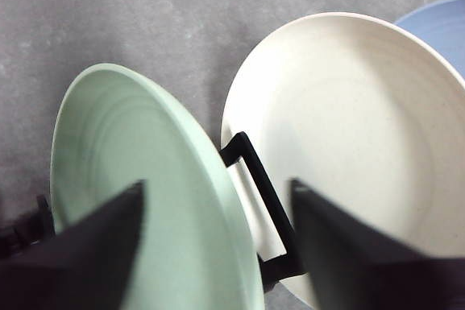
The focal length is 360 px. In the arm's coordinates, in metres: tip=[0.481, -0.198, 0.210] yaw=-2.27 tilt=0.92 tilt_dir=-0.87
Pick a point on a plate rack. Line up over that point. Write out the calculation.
Plate rack: at (270, 196)
Where the gripper would land: (209, 203)
Gap right in the image ~ 0.067 m
Gap up in the image ~ 0.043 m
Image right, in the arm's axes = (cos(yaw), sin(yaw)) = (cos(-2.27), sin(-2.27)) = (-0.644, -0.765)
Image up, in the arm's axes = (-sin(yaw), cos(yaw)) = (0.765, -0.644)
Move = gap right * image right + gap up * image up = 0.067 * (-0.644, -0.765) + 0.043 * (0.765, -0.644) = (-0.010, -0.079) m
New position = tip + move = (0.481, -0.198) + (-0.010, -0.079) = (0.471, -0.277) m
Distance to move = sqrt((-0.010)**2 + (-0.079)**2) = 0.080 m
Lined up before moving (within 0.02 m)? 0.080 >= 0.02, so no
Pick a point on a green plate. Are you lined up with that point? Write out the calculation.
Green plate: at (155, 198)
Where the gripper would land: (209, 203)
Gap right in the image ~ -0.018 m
Gap up in the image ~ 0.019 m
Image right, in the arm's axes = (cos(yaw), sin(yaw)) = (cos(-2.27), sin(-2.27)) = (-0.644, -0.765)
Image up, in the arm's axes = (-sin(yaw), cos(yaw)) = (0.765, -0.644)
Move = gap right * image right + gap up * image up = -0.018 * (-0.644, -0.765) + 0.019 * (0.765, -0.644) = (0.026, 0.002) m
New position = tip + move = (0.481, -0.198) + (0.026, 0.002) = (0.507, -0.196) m
Distance to move = sqrt(0.026**2 + 0.002**2) = 0.026 m
Lined up (within 0.02 m)? 0.026 >= 0.02, so no
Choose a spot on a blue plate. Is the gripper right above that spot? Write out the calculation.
Blue plate: at (445, 23)
Where the gripper would land: (209, 203)
Gap right in the image ~ 0.218 m
Gap up in the image ~ 0.190 m
Image right, in the arm's axes = (cos(yaw), sin(yaw)) = (cos(-2.27), sin(-2.27)) = (-0.644, -0.765)
Image up, in the arm's axes = (-sin(yaw), cos(yaw)) = (0.765, -0.644)
Move = gap right * image right + gap up * image up = 0.218 * (-0.644, -0.765) + 0.190 * (0.765, -0.644) = (0.005, -0.289) m
New position = tip + move = (0.481, -0.198) + (0.005, -0.289) = (0.486, -0.487) m
Distance to move = sqrt(0.005**2 + (-0.289)**2) = 0.289 m
Lined up (within 0.02 m)? 0.289 >= 0.02, so no
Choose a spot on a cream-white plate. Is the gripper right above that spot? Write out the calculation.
Cream-white plate: at (348, 157)
Where the gripper would land: (209, 203)
Gap right in the image ~ 0.109 m
Gap up in the image ~ 0.059 m
Image right, in the arm's axes = (cos(yaw), sin(yaw)) = (cos(-2.27), sin(-2.27)) = (-0.644, -0.765)
Image up, in the arm's axes = (-sin(yaw), cos(yaw)) = (0.765, -0.644)
Move = gap right * image right + gap up * image up = 0.109 * (-0.644, -0.765) + 0.059 * (0.765, -0.644) = (-0.025, -0.121) m
New position = tip + move = (0.481, -0.198) + (-0.025, -0.121) = (0.456, -0.319) m
Distance to move = sqrt((-0.025)**2 + (-0.121)**2) = 0.124 m
Lined up (within 0.02 m)? 0.124 >= 0.02, so no
